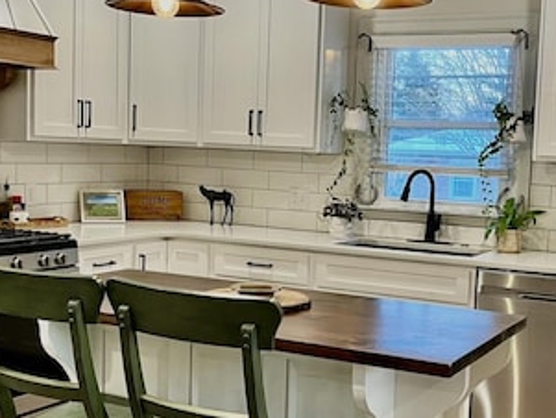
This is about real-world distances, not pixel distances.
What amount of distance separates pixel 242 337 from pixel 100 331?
0.98 meters

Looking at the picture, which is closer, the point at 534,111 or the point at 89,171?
the point at 534,111

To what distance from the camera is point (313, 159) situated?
16.9 ft

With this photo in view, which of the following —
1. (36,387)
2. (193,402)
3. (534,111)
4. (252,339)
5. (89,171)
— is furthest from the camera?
(89,171)

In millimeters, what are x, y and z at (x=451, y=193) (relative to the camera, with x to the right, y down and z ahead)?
(940, -84, 4821)

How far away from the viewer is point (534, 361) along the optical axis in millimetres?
3966

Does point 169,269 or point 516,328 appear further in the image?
point 169,269

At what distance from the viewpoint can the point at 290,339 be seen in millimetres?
2253

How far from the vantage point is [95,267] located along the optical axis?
4516 millimetres

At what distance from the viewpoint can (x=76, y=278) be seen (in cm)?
214

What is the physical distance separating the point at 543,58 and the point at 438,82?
2.34ft

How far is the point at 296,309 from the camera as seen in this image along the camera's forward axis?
8.53 feet

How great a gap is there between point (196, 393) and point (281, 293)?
39cm

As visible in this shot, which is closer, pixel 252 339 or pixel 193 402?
pixel 252 339

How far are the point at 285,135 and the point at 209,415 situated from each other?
302 centimetres

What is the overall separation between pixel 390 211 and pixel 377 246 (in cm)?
50

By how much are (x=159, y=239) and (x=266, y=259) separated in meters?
0.62

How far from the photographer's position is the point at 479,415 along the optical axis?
13.6 ft

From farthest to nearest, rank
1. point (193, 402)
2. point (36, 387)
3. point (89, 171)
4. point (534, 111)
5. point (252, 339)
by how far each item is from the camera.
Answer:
1. point (89, 171)
2. point (534, 111)
3. point (193, 402)
4. point (36, 387)
5. point (252, 339)

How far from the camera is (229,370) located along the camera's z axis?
2609 mm

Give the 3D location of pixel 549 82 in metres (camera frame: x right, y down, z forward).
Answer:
(1.29, -0.60, 4.22)

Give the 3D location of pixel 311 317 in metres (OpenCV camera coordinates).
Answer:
(0.10, 0.31, 2.54)

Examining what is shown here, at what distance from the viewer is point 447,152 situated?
4.82 meters
